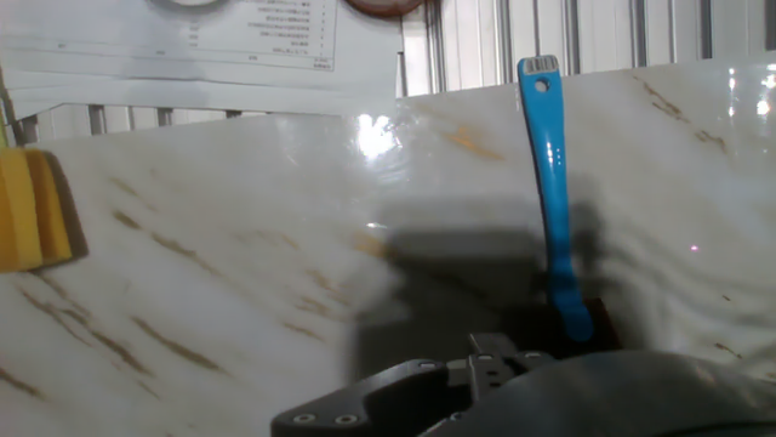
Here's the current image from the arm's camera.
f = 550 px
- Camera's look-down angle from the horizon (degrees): 86°
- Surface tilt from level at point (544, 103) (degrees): 2°
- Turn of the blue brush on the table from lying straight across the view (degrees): 82°
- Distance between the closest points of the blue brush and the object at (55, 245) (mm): 298 mm
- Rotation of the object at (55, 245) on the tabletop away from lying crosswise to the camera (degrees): 79°
